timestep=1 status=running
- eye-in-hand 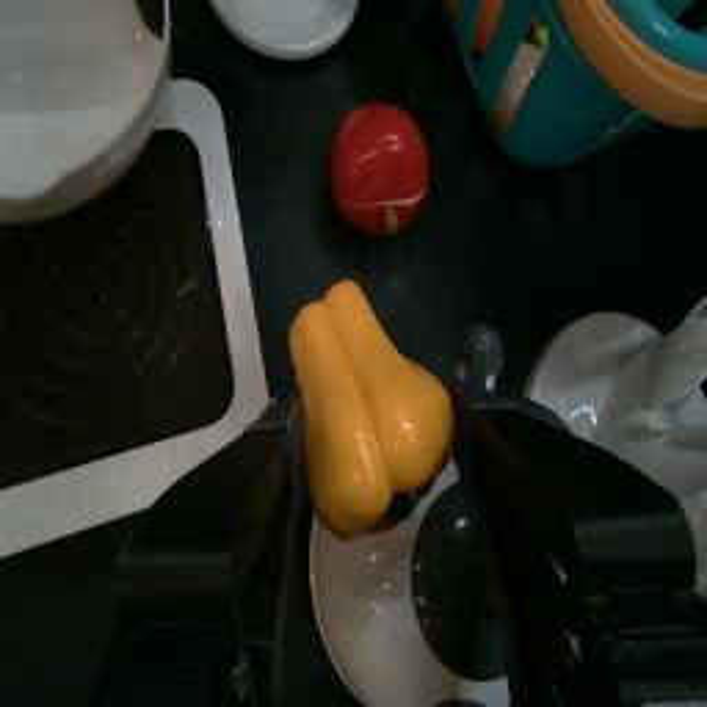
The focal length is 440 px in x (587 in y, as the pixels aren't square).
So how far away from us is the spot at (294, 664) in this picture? 201 mm
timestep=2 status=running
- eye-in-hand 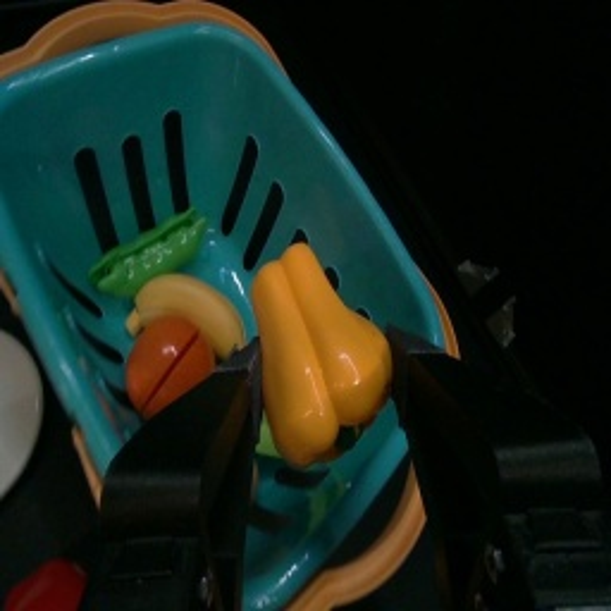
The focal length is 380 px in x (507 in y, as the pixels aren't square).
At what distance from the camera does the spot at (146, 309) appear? 284 mm
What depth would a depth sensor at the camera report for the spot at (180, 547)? 69 mm
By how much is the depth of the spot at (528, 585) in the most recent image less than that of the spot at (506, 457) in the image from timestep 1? 33 mm
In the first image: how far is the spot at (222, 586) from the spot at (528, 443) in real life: 68 mm
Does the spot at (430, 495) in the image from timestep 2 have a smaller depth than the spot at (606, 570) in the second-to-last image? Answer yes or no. no
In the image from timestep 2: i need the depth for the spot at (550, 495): 71 mm
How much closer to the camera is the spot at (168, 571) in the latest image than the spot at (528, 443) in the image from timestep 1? 31 mm
